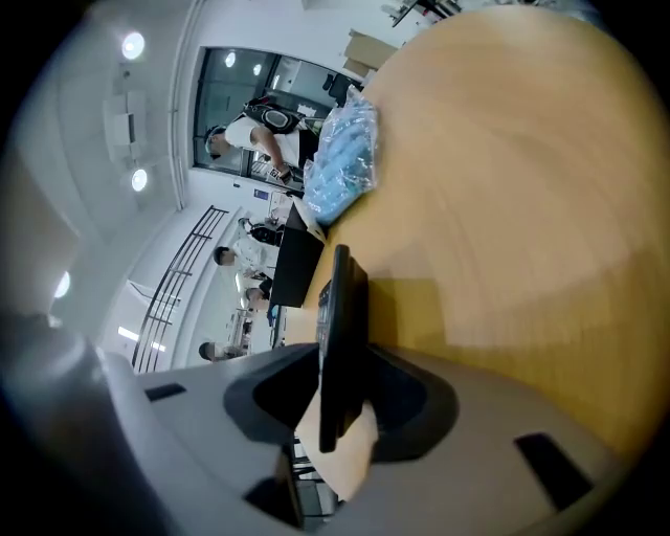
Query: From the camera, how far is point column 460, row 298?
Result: Around 6.7 centimetres
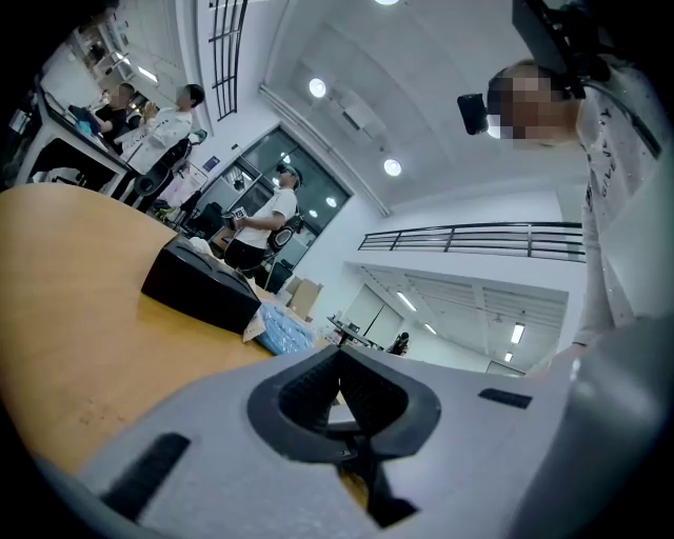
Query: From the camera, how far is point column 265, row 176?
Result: Around 371.1 centimetres
